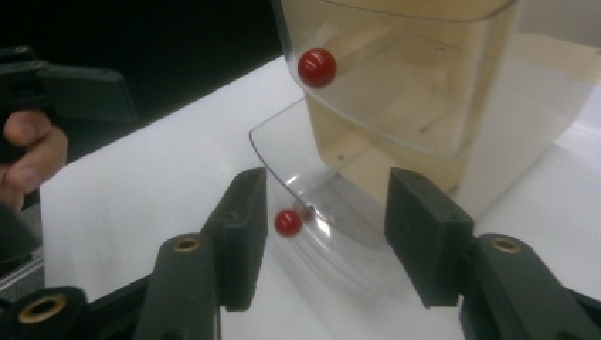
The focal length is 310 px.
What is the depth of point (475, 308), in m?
0.07
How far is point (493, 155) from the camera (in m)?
0.15
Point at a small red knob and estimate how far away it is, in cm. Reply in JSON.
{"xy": [316, 61], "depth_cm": 12.9}
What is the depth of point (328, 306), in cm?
19.8
